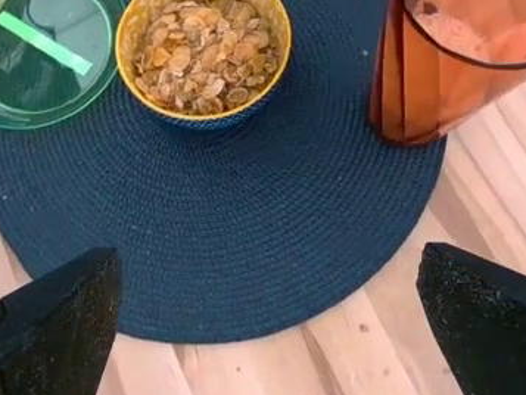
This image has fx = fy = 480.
1. Which way, right or left, is the correct direction to pan the camera to centre the green plate at (33,39)?
left
2. With the camera held level facing south, which way from centre lies the green plate at (33,39), west or east?
east
